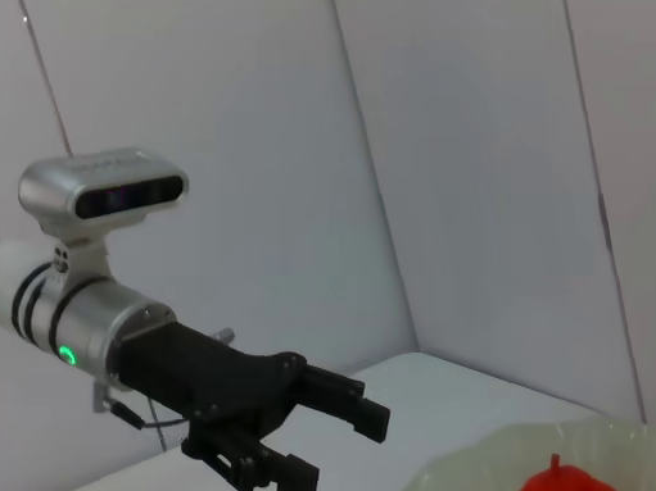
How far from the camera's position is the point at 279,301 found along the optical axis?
0.945 meters

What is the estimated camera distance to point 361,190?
3.191 feet

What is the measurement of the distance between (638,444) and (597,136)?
23.4 cm

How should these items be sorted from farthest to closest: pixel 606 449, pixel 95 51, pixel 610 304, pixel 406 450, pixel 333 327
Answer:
pixel 333 327 → pixel 95 51 → pixel 406 450 → pixel 610 304 → pixel 606 449

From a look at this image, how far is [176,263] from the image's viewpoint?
0.892 m

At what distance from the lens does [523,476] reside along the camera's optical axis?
1.904 feet

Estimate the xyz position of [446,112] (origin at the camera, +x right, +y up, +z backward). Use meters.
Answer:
(0.119, 0.135, -0.783)

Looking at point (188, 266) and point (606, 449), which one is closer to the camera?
point (606, 449)

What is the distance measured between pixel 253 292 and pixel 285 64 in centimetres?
27.2

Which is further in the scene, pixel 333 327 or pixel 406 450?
pixel 333 327

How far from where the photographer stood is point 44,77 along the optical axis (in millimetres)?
817

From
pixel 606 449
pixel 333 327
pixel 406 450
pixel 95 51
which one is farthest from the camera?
pixel 333 327

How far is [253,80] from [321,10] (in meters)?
0.120

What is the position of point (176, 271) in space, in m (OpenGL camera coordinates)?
(-0.172, -0.029, -0.893)

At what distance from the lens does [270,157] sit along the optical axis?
0.923 meters

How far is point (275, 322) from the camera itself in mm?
945

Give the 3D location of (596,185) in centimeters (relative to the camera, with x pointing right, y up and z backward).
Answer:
(21.6, 4.9, -62.2)

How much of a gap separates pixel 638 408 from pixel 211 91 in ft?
1.820

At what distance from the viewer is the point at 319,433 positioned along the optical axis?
821 millimetres

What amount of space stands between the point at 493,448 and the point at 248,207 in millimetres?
441

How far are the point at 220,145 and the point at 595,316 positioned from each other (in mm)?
456

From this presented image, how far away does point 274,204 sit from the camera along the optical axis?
3.051 feet

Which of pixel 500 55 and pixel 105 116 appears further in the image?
pixel 105 116
